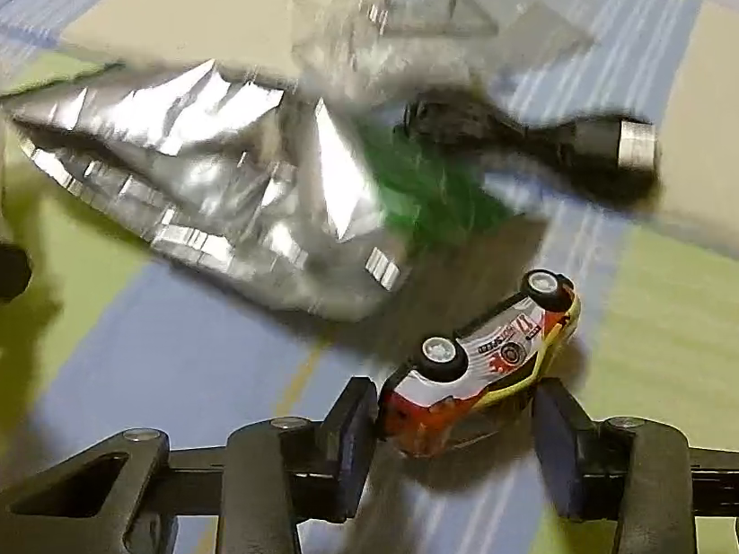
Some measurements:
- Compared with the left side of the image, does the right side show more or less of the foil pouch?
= less
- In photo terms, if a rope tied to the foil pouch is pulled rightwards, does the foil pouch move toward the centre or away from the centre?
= toward the centre
